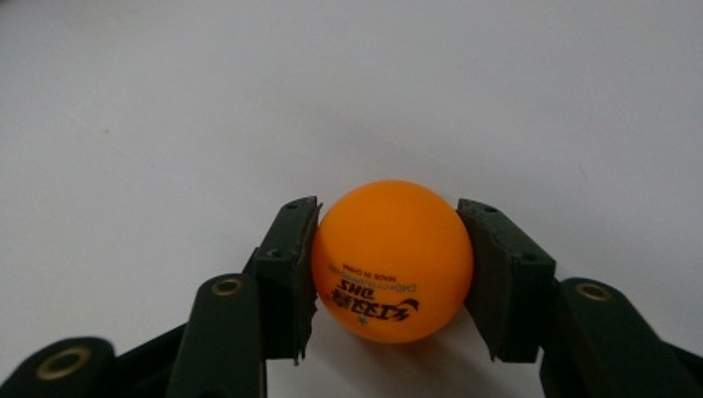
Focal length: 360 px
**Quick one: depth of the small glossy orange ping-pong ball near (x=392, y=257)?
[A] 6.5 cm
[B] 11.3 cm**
A

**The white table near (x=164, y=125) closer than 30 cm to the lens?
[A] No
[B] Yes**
B

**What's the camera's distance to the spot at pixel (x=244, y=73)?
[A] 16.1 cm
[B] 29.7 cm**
A

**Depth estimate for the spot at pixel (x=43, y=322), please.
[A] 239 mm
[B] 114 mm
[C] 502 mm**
B

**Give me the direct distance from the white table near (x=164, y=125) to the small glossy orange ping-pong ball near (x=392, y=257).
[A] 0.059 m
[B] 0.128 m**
B

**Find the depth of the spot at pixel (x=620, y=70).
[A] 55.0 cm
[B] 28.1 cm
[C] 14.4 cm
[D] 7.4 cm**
C

